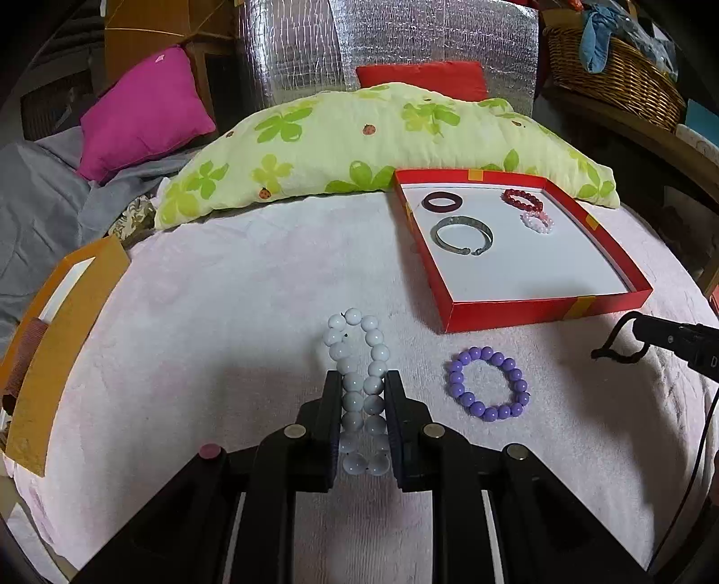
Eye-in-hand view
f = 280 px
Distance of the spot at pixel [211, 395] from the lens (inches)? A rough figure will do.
7
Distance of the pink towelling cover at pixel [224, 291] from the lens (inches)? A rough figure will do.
10
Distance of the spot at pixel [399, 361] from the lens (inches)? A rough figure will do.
7
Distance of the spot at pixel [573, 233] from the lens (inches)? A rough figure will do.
11
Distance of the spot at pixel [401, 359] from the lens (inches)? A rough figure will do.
7
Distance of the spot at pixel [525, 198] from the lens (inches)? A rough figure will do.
13
